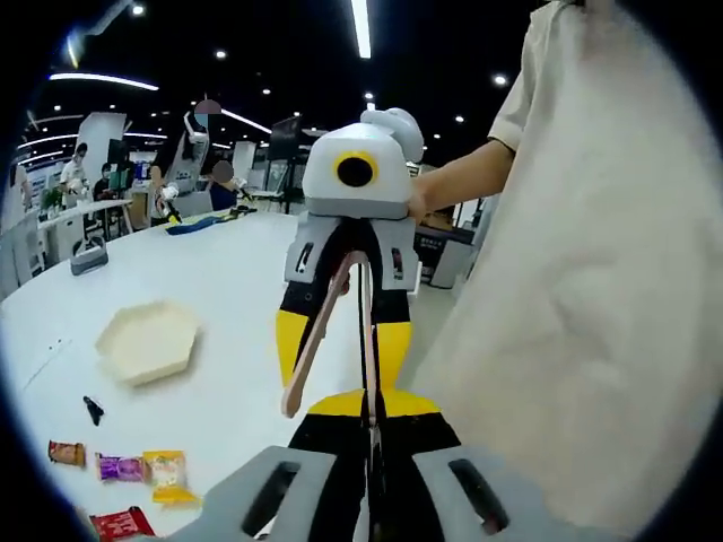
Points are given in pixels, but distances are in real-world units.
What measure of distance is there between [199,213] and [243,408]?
1507 mm

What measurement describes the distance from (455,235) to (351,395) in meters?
2.975

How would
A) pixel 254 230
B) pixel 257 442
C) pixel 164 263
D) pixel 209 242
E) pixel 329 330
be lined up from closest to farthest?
pixel 257 442 < pixel 329 330 < pixel 164 263 < pixel 209 242 < pixel 254 230

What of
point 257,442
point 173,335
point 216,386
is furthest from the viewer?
point 173,335

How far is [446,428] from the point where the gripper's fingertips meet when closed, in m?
0.064

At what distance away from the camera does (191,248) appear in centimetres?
69.3

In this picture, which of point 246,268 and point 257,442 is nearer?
point 257,442

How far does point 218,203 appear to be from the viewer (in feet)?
4.726

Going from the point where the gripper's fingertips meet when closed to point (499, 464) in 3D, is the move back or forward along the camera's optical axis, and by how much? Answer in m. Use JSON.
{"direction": "back", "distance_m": 0.081}

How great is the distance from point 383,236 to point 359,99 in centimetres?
477.3

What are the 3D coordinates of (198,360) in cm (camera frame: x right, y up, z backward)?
(-26.5, -12.9, -28.9)

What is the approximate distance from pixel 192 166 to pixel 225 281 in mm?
1093

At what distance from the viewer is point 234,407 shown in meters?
0.242

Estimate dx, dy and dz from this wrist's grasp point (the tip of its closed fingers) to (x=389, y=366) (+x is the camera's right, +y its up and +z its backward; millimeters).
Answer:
(15, -1, -10)

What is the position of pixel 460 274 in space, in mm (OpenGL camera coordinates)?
(1212, 41, -2996)

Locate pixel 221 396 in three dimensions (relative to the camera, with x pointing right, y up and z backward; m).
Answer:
(-0.195, -0.159, -0.248)

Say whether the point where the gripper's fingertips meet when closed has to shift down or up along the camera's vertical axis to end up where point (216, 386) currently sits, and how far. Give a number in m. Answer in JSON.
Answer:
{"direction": "down", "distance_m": 0.101}

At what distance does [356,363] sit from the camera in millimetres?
390

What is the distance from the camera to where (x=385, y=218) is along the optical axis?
0.171 metres

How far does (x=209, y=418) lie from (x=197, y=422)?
1.9 centimetres

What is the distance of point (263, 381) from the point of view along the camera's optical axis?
0.300 m

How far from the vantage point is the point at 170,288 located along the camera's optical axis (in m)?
0.438

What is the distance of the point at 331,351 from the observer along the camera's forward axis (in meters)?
0.402

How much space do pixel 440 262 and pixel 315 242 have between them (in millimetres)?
2967

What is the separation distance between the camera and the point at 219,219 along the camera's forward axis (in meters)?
1.146

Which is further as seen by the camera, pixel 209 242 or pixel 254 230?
pixel 254 230
